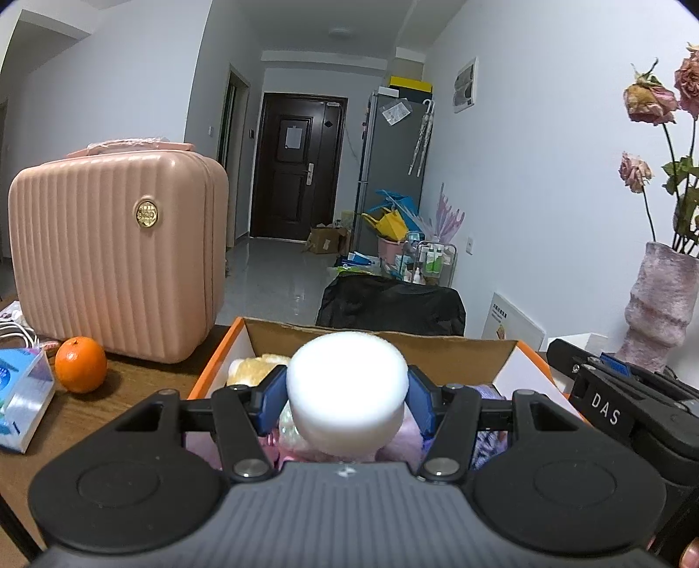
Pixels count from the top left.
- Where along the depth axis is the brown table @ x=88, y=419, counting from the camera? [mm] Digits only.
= 219
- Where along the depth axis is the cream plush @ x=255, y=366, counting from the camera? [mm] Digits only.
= 227
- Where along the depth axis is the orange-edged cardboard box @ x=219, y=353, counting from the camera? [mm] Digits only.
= 251
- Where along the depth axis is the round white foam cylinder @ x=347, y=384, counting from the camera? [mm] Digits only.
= 127
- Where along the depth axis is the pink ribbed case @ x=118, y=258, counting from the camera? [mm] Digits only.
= 268
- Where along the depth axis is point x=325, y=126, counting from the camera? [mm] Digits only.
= 4067
